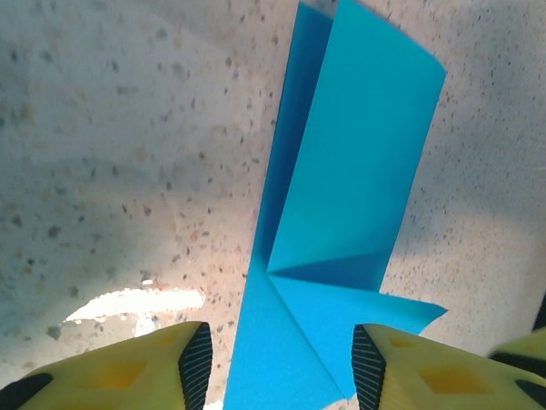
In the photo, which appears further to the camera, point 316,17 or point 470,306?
point 470,306

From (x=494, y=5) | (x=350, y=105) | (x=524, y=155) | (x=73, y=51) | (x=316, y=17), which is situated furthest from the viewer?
(x=524, y=155)

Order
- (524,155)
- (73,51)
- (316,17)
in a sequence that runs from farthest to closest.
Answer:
(524,155)
(316,17)
(73,51)

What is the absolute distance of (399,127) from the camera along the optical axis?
0.578 ft

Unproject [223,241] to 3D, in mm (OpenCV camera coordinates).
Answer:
(-17, 13, 125)

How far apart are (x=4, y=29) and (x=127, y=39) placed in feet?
0.082

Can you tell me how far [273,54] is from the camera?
119 millimetres

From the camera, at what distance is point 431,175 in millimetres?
213

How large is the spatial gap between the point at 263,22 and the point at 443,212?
18.4 cm

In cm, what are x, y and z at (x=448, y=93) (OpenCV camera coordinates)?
(10.1, -6.4, 20.2)

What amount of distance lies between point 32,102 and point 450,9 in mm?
194

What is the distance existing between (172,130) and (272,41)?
0.046 metres

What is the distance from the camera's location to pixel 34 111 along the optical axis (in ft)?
0.266

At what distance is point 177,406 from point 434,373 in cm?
5.0

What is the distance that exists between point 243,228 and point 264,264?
20mm

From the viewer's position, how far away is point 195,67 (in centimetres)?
10.3

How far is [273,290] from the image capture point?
0.148 m

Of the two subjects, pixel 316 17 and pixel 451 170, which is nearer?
pixel 316 17

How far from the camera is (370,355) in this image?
0.076 meters

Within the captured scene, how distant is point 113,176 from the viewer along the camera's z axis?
96 mm

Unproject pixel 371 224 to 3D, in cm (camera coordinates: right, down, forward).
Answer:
(5.1, 1.0, 18.1)

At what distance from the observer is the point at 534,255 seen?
1.512 feet

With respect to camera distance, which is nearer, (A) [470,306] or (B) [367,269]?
(B) [367,269]
